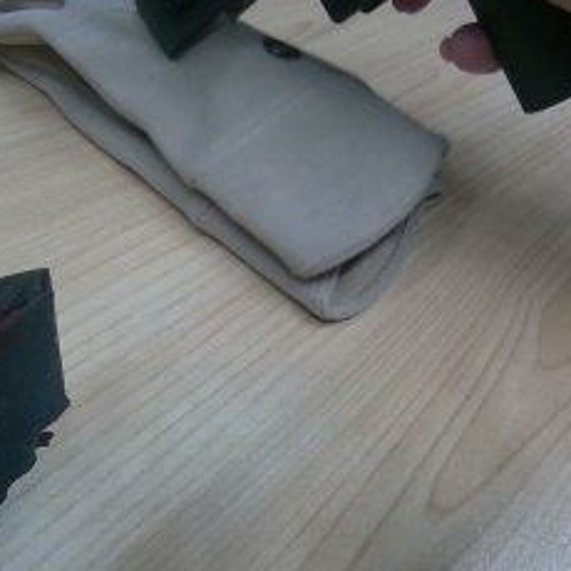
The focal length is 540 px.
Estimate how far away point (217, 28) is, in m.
0.202
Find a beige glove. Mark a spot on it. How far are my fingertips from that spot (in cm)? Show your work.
Where the fingertips would meet: at (322, 304), depth ≈ 11.2 cm
Beige glove: at (244, 130), depth ≈ 18.5 cm
Forward = object depth - fingertip depth = 18.5 - 11.2 = 7.3 cm
Right of the fingertips ≈ -2.0 cm
Down from the fingertips ≈ -5.6 cm
Distance = sqrt(forward^2 + right^2 + down^2) = sqrt(7.3^2 + (-2.0)^2 + (-5.6)^2) = 9.4 cm
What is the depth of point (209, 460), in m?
0.127
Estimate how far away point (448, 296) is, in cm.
17.2
